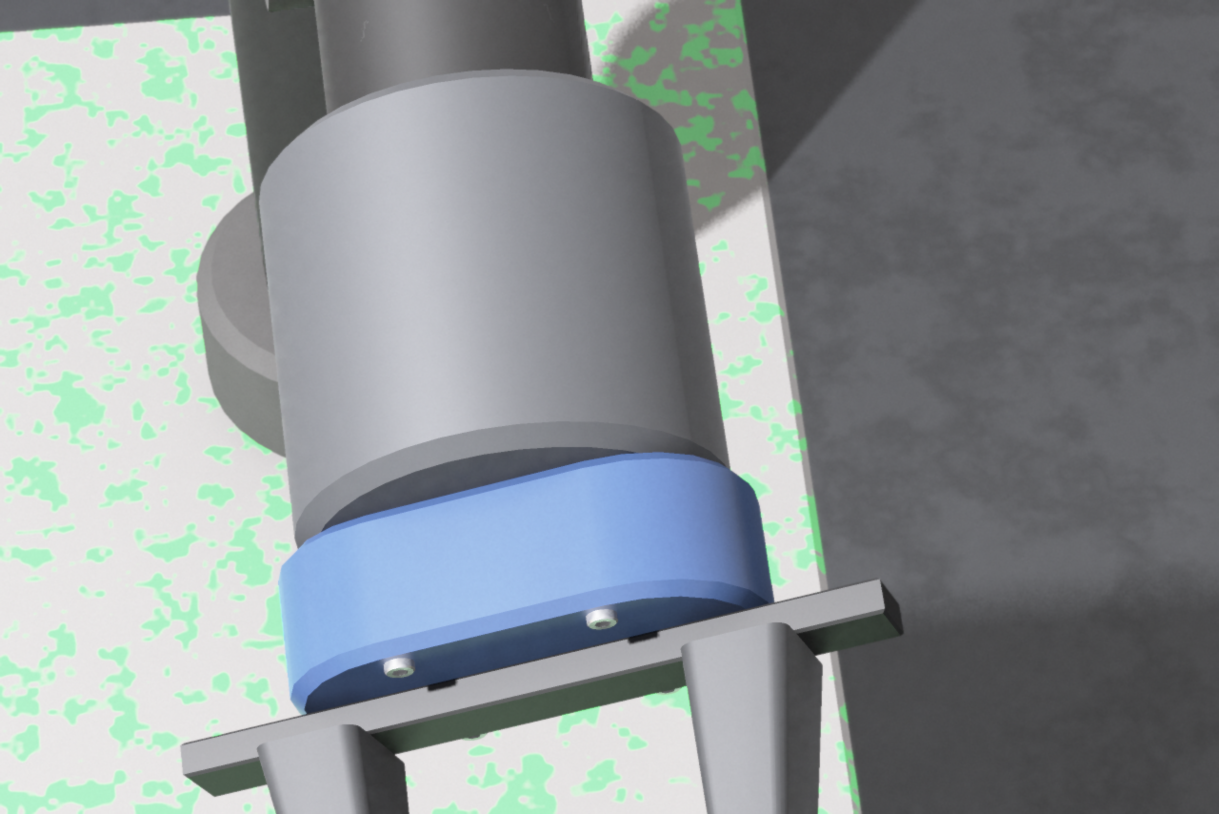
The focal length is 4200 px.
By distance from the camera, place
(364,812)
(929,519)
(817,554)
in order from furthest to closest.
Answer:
(929,519) → (817,554) → (364,812)

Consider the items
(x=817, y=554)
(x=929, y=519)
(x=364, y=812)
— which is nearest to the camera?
(x=364, y=812)

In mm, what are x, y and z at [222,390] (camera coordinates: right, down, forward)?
(-93, -4, 1004)

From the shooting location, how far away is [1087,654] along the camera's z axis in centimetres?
199.8

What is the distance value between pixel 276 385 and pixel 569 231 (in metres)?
0.318

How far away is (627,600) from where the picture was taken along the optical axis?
0.654 m

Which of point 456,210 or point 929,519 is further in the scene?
point 929,519

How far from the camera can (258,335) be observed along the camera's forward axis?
98.5 cm

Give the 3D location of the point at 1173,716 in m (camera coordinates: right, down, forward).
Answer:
(0.265, 0.145, 1.972)

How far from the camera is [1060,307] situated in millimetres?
2150

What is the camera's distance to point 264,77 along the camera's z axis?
0.932 m

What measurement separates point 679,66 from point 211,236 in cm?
14.8

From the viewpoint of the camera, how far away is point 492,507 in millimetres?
664

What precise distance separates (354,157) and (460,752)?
0.289 m

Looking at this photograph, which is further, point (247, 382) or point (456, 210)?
point (247, 382)

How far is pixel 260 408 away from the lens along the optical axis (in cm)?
99.2

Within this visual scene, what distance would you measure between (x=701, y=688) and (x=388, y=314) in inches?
3.07

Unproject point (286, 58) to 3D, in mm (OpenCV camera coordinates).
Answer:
(-71, -76, 923)

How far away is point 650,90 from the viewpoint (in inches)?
42.82

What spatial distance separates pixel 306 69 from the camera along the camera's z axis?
923 millimetres

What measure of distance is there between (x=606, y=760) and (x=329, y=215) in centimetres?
28.7

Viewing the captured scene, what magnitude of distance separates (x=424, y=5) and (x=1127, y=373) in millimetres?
1446

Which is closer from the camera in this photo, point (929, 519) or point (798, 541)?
point (798, 541)
